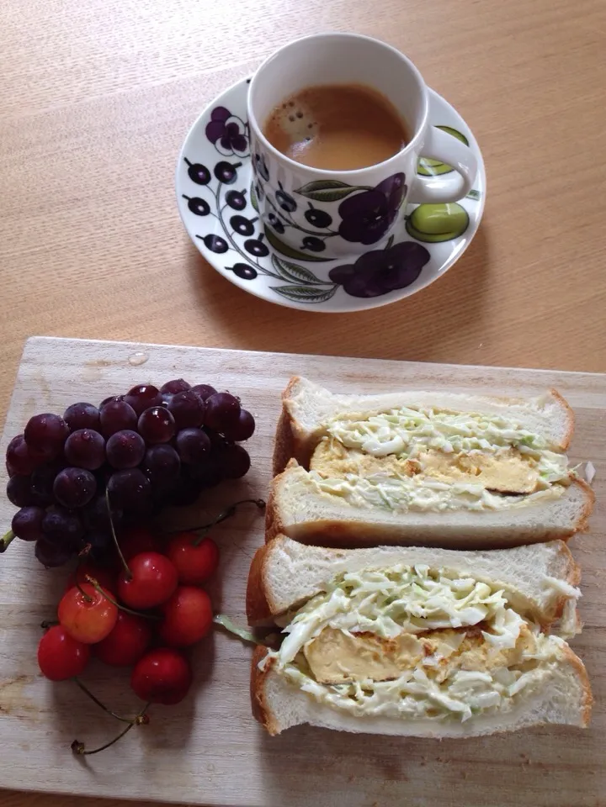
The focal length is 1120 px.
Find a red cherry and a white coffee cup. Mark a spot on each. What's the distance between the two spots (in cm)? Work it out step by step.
Red cherry: pixel (186, 617), depth ≈ 43.8 cm
White coffee cup: pixel (350, 187), depth ≈ 45.9 cm
Offset across the image ≈ 18.4 cm
Depth offset = 45.9 - 43.8 = 2.1 cm
Total distance = √(offset across the image² + depth offset²) = √(18.4² + 2.1²) = 18.5 cm
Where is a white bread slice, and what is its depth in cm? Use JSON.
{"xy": [526, 713], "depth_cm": 42.7}
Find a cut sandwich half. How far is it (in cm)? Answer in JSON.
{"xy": [416, 640], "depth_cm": 42.5}
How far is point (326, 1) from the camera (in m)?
0.60
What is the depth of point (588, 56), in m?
0.58
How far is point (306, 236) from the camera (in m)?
0.49
